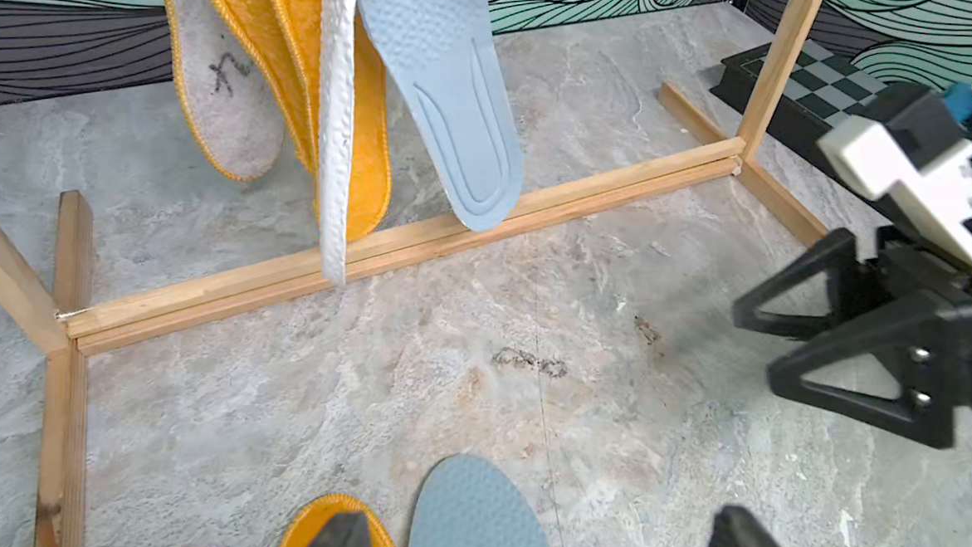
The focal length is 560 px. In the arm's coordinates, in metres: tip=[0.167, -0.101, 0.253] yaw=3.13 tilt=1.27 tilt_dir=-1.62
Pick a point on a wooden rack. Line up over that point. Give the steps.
Wooden rack: pixel (406, 246)
Where the gripper would land: below the image
Error right in the image ≈ -0.074 m
Error up in the image ≈ 0.270 m
Image right, in the arm's axes = (cos(yaw), sin(yaw)) = (cos(3.13), sin(3.13)) = (-1.000, 0.012)
Image up, in the arm's axes = (-sin(yaw), cos(yaw)) = (-0.012, -1.000)
Move = error right × image right + error up × image up = -0.074 × (-1.000, 0.012) + 0.270 × (-0.012, -1.000) = (0.071, -0.271) m
New position = tip + move = (0.167, -0.101) + (0.071, -0.271) = (0.238, -0.372) m
Distance to move = √(0.071² + (-0.271)²) = 0.280 m
Already lined up (within 0.02 m)? 0.280 ≥ 0.02, so no
